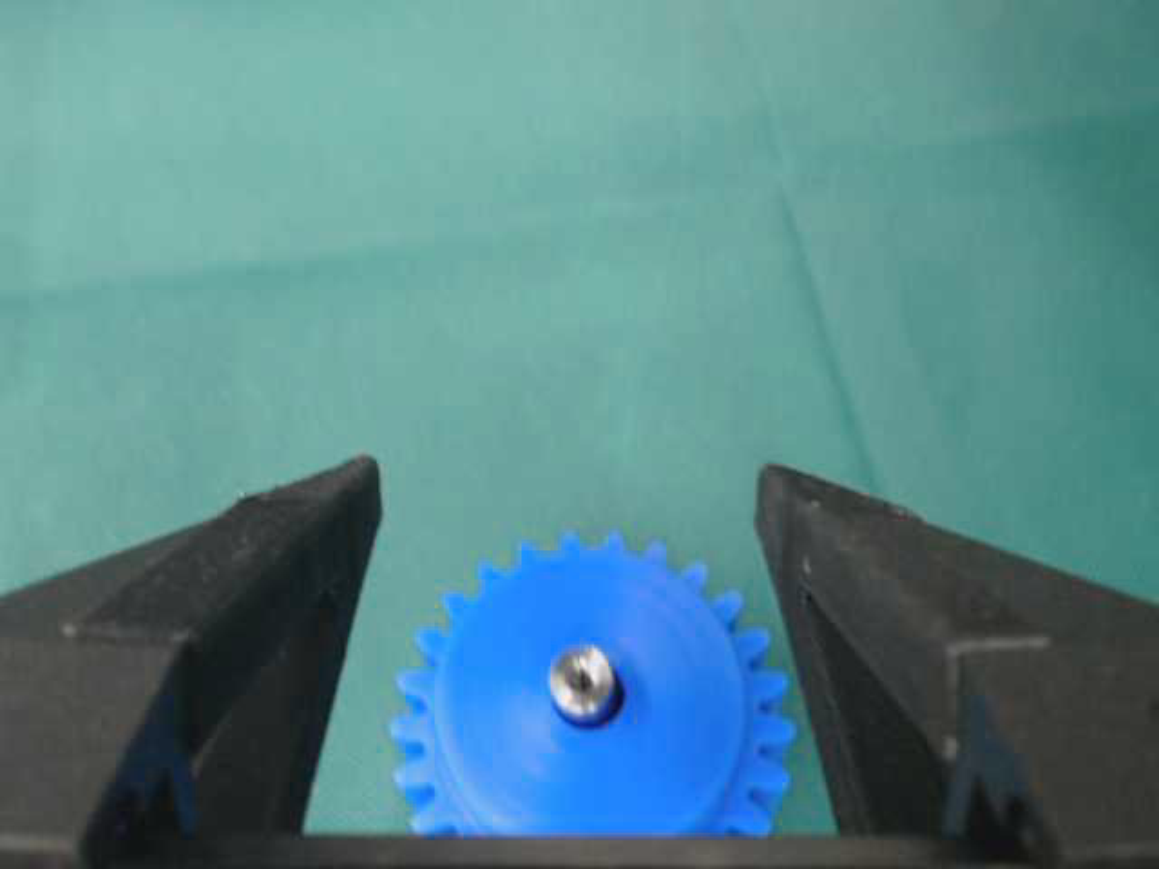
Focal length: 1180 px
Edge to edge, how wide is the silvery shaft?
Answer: 13mm
